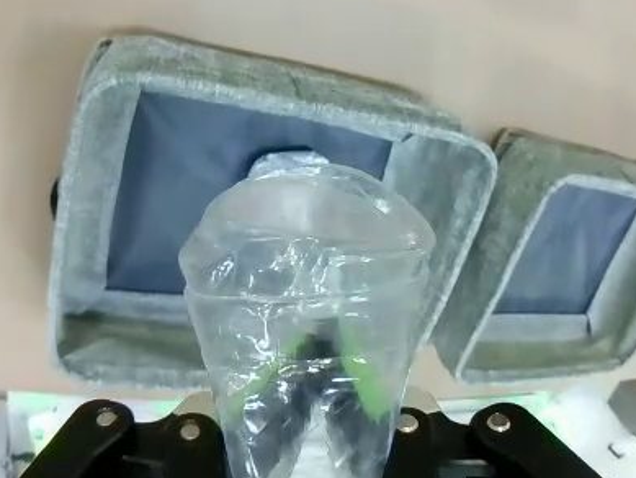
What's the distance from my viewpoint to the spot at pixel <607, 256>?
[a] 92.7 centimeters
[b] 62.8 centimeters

b

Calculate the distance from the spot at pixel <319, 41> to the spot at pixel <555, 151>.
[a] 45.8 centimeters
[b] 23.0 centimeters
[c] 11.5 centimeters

b

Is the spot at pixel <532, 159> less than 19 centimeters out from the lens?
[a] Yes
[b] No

b

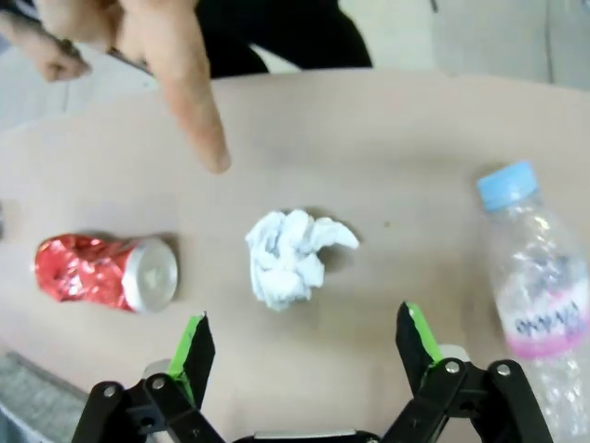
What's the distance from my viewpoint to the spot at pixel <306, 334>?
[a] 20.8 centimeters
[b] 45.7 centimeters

a

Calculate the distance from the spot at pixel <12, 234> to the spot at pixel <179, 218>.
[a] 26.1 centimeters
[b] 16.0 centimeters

a

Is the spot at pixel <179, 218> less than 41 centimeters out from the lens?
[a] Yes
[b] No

a

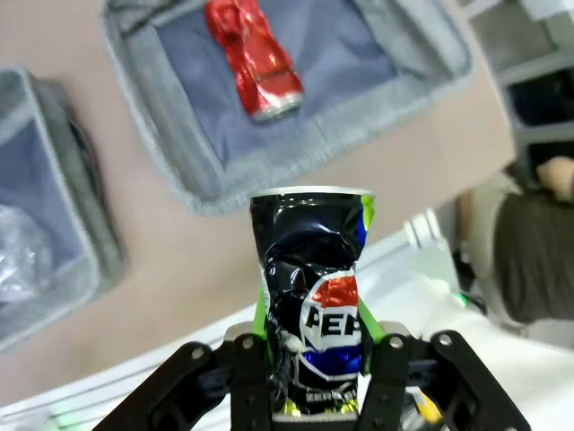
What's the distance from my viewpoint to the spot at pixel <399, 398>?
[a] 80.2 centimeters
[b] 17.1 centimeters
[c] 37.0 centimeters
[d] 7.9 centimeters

d

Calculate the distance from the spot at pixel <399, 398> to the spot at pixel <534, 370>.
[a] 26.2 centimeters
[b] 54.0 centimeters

a

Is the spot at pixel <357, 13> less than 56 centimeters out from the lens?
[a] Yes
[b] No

a

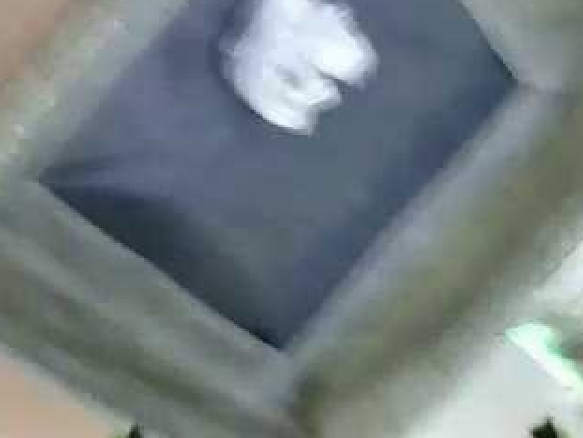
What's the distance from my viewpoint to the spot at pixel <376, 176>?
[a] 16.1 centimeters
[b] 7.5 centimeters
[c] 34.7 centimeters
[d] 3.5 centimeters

c

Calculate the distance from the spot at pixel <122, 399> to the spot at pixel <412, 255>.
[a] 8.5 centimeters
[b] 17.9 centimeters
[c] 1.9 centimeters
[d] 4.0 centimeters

b

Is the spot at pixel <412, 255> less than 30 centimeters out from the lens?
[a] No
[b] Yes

a

